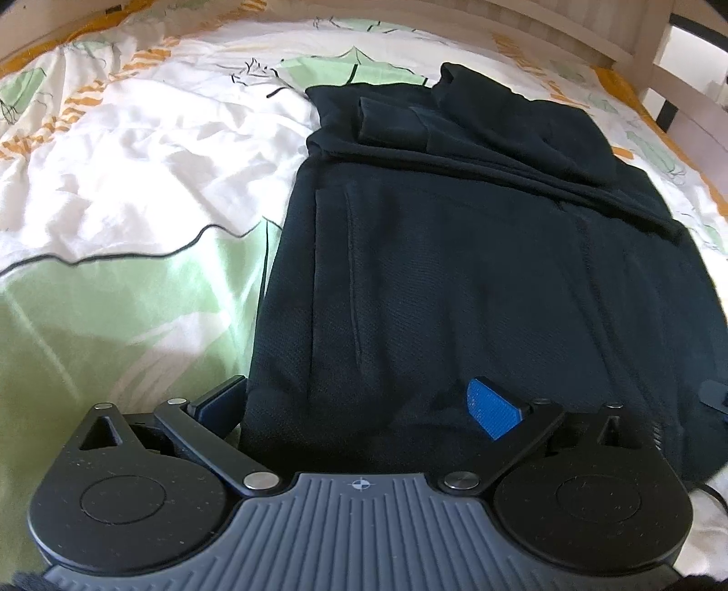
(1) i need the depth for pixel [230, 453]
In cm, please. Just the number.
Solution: 6.9
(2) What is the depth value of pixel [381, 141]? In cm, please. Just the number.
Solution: 23.7
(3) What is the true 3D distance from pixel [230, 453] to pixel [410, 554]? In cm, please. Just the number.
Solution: 4.7
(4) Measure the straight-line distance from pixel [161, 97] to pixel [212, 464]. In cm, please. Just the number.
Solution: 40.7
